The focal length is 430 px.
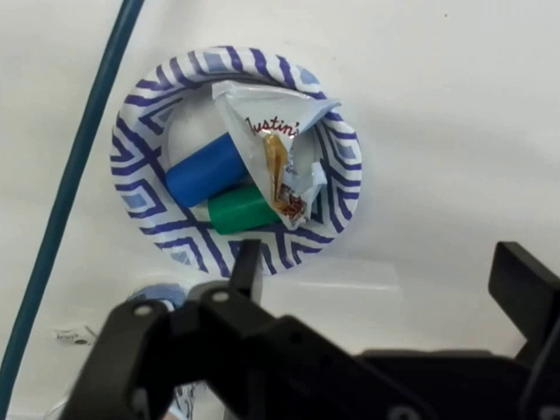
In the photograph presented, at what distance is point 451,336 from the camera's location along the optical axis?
377 mm

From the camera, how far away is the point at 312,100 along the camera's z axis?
0.739ft

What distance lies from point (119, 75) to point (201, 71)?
0.065m

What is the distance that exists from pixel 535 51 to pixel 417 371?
0.239 meters

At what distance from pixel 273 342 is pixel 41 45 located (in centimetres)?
24.4

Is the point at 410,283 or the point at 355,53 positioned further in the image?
the point at 410,283

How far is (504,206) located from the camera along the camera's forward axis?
305 mm

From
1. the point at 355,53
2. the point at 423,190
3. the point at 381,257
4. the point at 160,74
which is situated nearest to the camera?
the point at 160,74

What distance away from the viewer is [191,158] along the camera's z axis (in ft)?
0.883

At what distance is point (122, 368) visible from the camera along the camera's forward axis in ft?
0.291

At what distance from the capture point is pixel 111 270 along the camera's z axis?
338 mm

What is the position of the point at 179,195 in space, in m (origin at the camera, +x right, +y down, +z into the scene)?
(-0.063, -0.009, 0.271)

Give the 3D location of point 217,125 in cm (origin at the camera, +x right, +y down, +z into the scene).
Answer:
(-4.0, -5.4, 27.5)

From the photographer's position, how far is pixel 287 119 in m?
0.222

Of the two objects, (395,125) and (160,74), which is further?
(395,125)

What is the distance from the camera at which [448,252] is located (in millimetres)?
327

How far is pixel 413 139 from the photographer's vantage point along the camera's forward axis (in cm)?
27.9

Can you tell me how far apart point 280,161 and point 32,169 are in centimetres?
17.8

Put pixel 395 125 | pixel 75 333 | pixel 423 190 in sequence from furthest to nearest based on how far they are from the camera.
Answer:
pixel 75 333, pixel 423 190, pixel 395 125

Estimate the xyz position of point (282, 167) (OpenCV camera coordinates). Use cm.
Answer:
(0.1, -2.3, 23.2)

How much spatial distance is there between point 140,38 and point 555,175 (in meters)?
0.285

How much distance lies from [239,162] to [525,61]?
182 millimetres

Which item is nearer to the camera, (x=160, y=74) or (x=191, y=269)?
(x=160, y=74)
